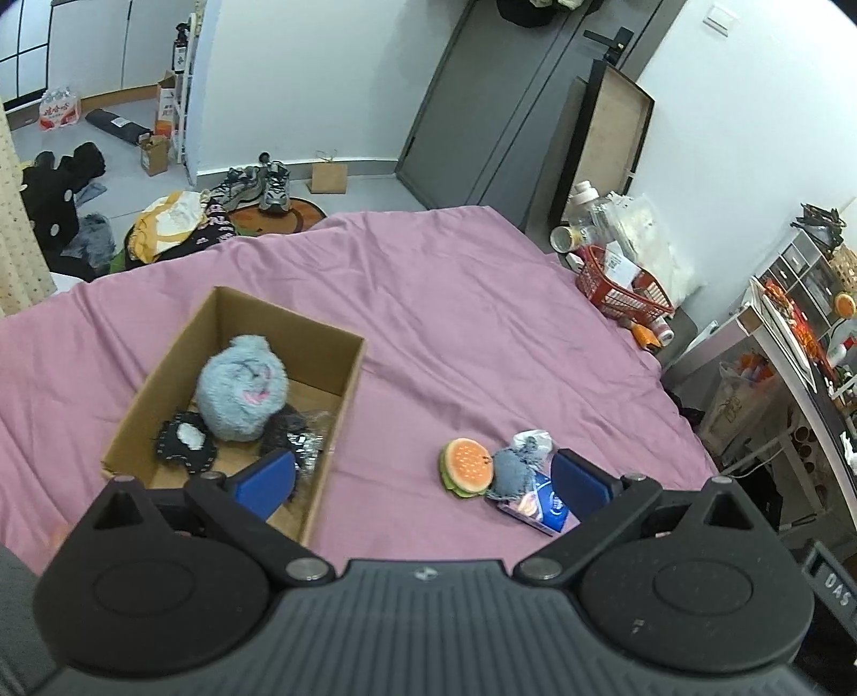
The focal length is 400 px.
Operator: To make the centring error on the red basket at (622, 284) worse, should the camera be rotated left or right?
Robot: left
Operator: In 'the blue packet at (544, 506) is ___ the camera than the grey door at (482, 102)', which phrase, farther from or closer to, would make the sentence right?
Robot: closer to
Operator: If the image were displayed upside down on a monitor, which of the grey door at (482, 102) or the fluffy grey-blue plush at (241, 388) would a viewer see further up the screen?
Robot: the fluffy grey-blue plush
